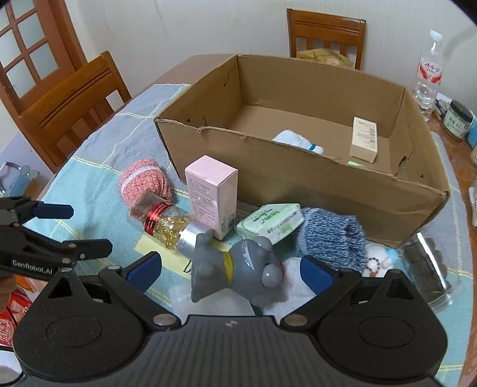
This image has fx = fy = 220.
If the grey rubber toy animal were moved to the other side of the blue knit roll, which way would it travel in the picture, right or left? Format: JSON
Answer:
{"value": "right"}
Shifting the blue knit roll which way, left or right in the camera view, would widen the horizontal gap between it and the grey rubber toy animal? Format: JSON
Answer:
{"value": "right"}
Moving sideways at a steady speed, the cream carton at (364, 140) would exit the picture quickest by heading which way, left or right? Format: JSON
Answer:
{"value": "right"}
